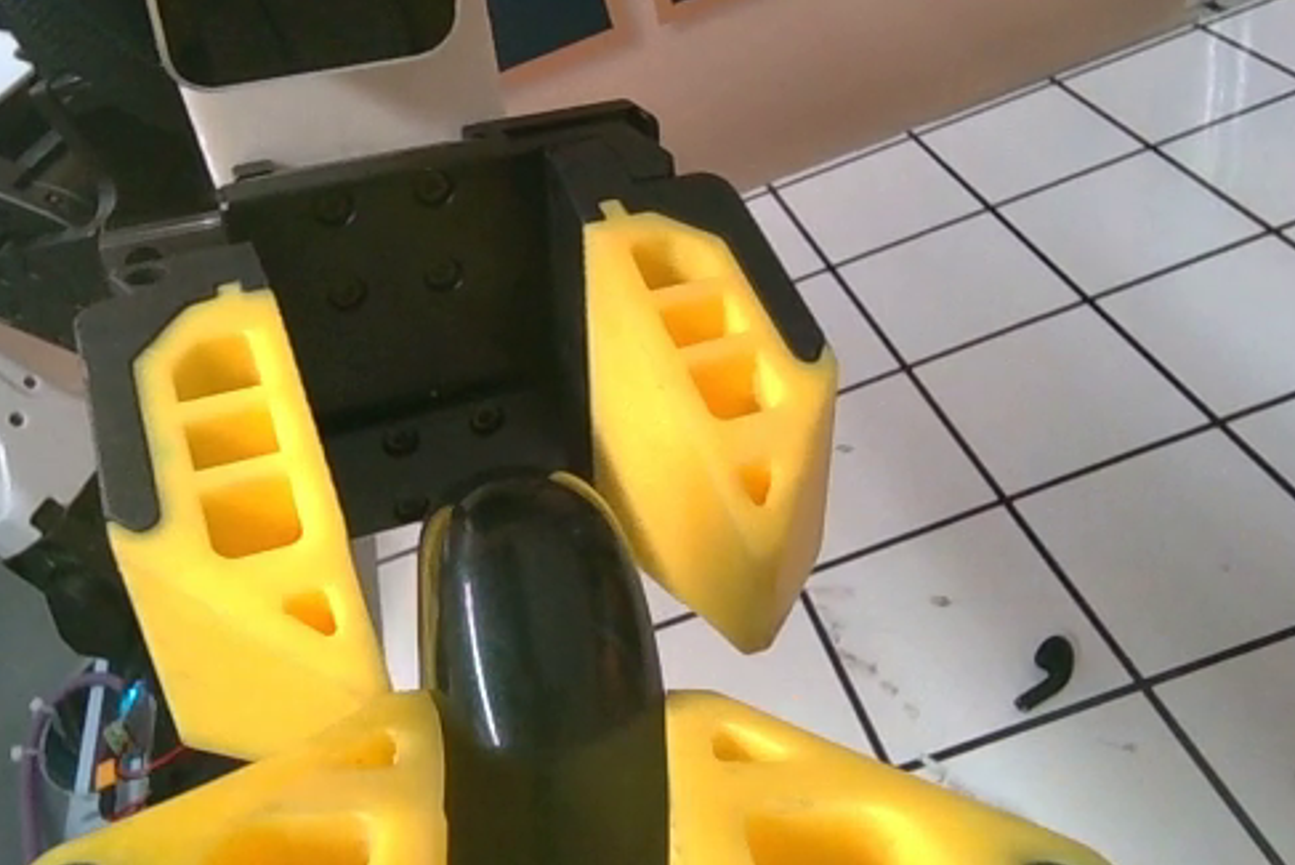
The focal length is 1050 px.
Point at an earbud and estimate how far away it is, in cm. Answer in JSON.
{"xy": [1051, 672], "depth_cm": 40.2}
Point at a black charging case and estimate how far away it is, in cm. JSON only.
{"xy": [538, 759], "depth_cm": 8.0}
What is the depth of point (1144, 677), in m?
0.39
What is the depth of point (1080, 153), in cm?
63.2
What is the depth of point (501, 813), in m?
0.08
